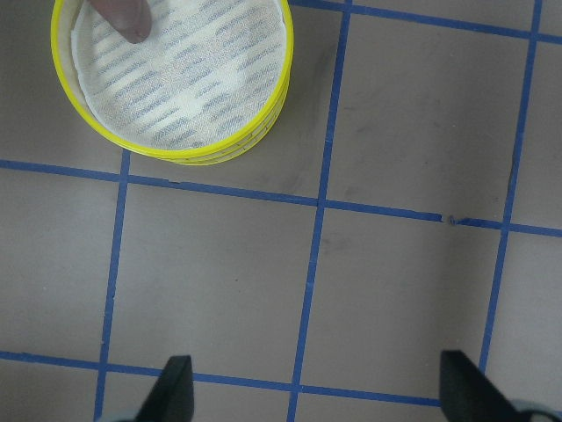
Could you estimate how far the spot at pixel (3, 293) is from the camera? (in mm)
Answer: 501 mm
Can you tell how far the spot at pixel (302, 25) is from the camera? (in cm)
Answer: 49.2 cm
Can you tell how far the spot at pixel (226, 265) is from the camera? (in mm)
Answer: 508 mm
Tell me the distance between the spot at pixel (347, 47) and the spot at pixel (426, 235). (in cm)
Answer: 25.2 cm
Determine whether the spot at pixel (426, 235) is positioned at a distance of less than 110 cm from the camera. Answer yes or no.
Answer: Yes
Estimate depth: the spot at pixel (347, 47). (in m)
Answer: 0.495 m
